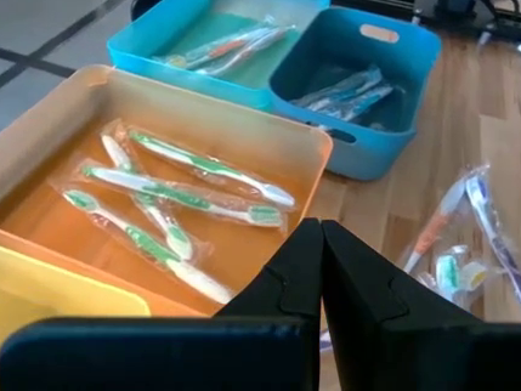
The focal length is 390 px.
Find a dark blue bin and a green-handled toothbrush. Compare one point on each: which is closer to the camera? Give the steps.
Dark blue bin: at (355, 39), depth ≈ 48.4 cm
Green-handled toothbrush: at (262, 215), depth ≈ 34.2 cm
Depths: 34.2 < 48.4
Closer to the camera: green-handled toothbrush
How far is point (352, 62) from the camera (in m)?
0.499
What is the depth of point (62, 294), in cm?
26.6
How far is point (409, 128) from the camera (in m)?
0.380
